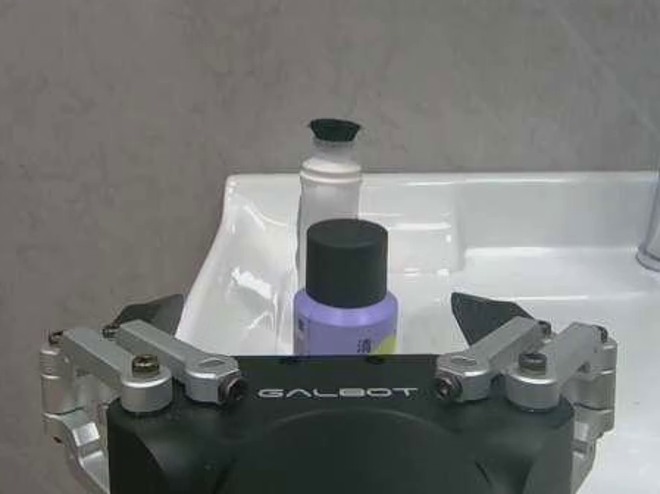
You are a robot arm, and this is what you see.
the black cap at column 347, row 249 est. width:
3 centimetres
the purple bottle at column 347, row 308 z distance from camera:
23 centimetres
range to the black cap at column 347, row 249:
23 centimetres
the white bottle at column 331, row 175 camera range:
35 centimetres
